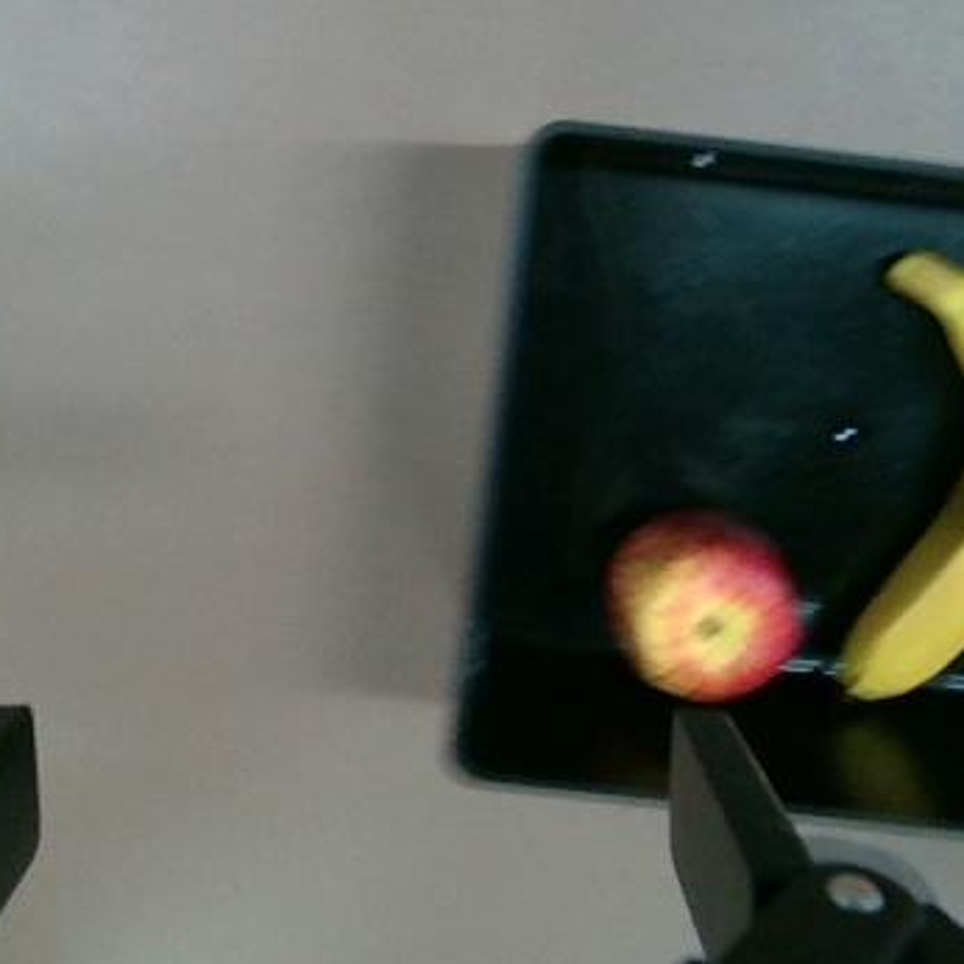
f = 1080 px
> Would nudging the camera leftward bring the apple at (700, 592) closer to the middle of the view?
no
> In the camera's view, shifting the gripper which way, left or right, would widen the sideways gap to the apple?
left
